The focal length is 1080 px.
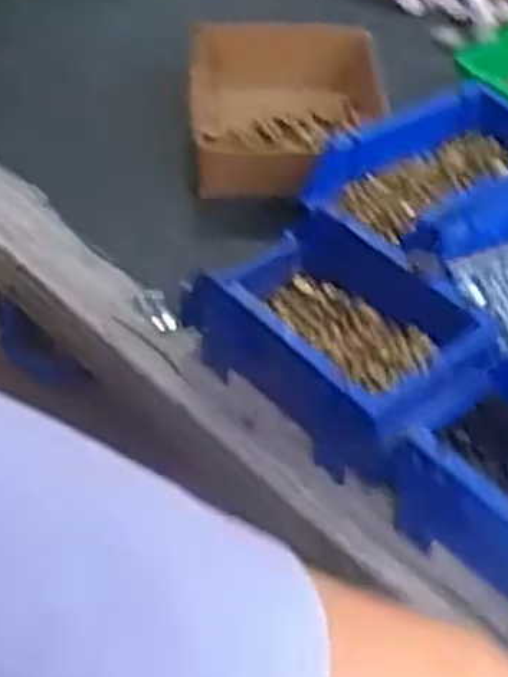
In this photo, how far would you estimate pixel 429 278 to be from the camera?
0.585m

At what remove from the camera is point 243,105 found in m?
0.832

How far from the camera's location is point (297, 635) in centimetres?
32.2

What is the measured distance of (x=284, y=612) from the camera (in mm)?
322

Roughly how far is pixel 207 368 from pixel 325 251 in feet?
0.319

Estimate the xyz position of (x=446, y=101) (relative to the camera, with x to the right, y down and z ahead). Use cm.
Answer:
(13.3, -16.3, 72.4)

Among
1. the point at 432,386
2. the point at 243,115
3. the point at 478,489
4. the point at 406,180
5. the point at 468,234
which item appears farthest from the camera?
the point at 243,115

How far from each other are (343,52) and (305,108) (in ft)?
0.207

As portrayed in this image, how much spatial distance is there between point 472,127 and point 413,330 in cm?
20.0

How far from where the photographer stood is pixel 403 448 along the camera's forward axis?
504 millimetres

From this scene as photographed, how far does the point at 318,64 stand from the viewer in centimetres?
84.7

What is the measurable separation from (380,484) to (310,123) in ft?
1.104

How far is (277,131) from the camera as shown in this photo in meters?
0.806

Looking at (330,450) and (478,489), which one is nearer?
(478,489)

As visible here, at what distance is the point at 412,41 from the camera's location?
931mm

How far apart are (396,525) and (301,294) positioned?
0.508ft

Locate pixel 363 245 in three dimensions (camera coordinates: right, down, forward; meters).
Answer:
(0.063, -0.053, 0.613)

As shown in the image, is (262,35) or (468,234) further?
(262,35)

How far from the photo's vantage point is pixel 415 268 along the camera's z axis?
0.584 metres

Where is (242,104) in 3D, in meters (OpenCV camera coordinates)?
(-0.010, -0.183, 0.833)

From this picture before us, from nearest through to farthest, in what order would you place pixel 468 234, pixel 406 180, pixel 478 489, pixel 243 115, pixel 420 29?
pixel 478 489
pixel 468 234
pixel 406 180
pixel 243 115
pixel 420 29

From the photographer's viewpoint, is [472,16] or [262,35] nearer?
[262,35]

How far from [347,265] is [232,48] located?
0.901 feet
